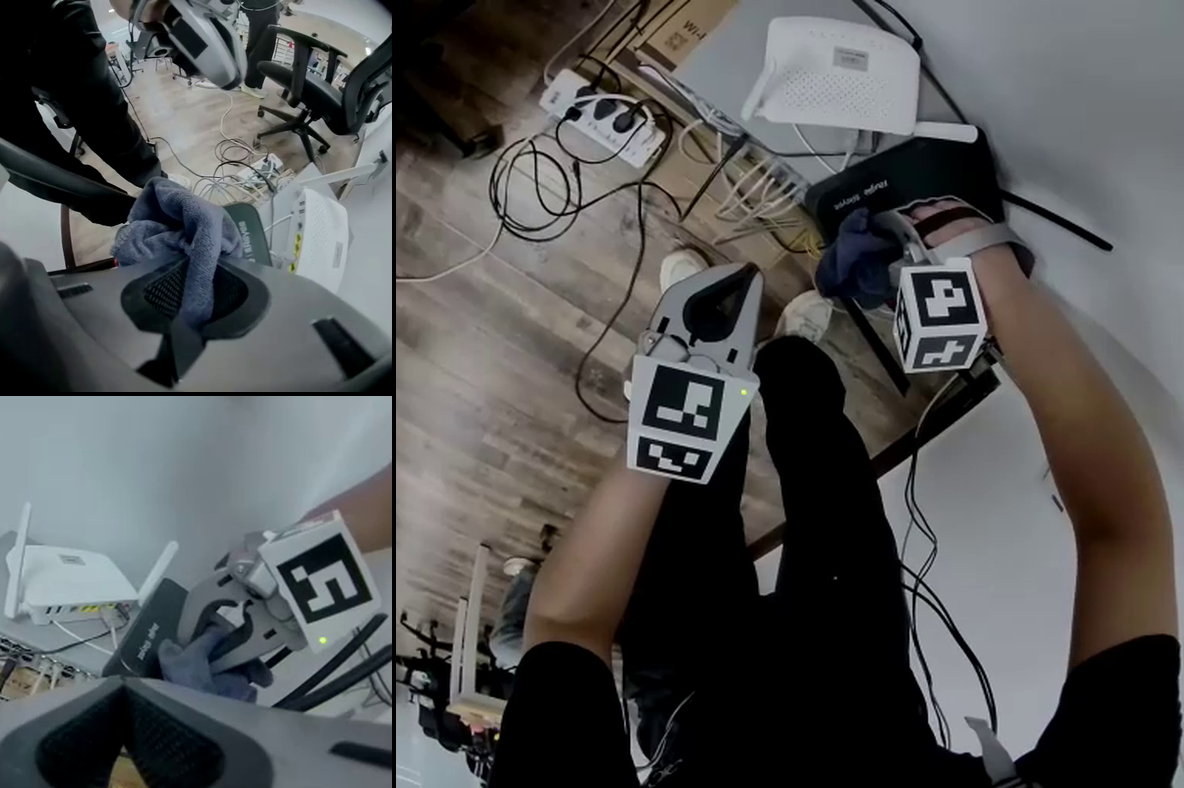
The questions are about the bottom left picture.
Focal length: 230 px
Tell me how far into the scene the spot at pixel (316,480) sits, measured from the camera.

41.9 centimeters

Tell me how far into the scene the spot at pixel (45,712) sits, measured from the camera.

6.7 centimeters

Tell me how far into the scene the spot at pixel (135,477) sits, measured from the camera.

36.6 centimeters

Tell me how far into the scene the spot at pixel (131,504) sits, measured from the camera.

39.2 centimeters

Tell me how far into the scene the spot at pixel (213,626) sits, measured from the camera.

25.5 centimeters

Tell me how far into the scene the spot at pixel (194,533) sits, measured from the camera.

44.3 centimeters

